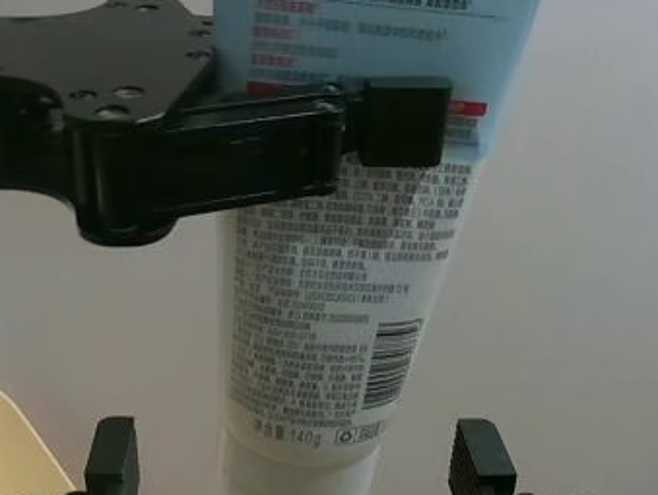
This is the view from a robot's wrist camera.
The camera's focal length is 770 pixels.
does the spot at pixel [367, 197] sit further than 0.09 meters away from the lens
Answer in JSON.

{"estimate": true}

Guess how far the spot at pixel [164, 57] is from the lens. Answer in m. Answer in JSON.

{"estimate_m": 0.157}

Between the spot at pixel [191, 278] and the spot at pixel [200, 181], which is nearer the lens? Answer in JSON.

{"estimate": "spot at pixel [200, 181]"}

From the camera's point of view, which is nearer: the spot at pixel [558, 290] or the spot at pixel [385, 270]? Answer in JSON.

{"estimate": "spot at pixel [385, 270]"}

